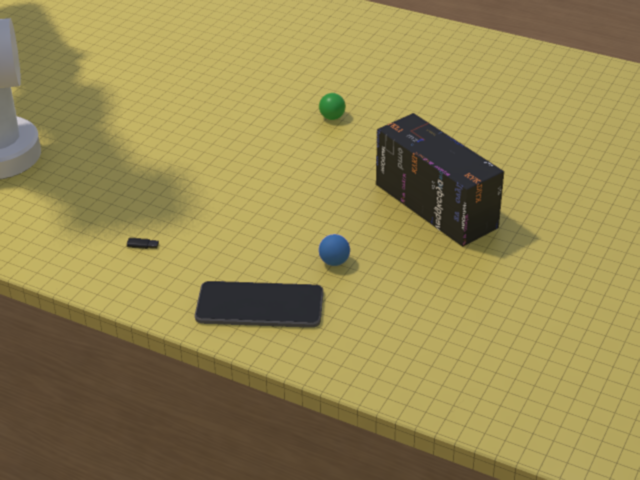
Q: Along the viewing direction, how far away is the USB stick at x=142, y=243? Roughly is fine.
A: The distance between the lens and the USB stick at x=142, y=243 is 159 cm.
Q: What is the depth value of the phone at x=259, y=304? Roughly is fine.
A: From where the picture was taken, the phone at x=259, y=304 is about 149 cm away.
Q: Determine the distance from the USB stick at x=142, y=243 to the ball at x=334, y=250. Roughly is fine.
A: From the USB stick at x=142, y=243 to the ball at x=334, y=250 it is 25 cm.
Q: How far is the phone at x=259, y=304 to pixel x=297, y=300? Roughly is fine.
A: The real-world distance between the phone at x=259, y=304 and pixel x=297, y=300 is approximately 5 cm.
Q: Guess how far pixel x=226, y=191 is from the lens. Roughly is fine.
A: Measured from the camera, pixel x=226, y=191 is 169 cm away.
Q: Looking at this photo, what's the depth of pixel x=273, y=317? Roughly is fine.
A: By my estimate, pixel x=273, y=317 is 147 cm from the camera.
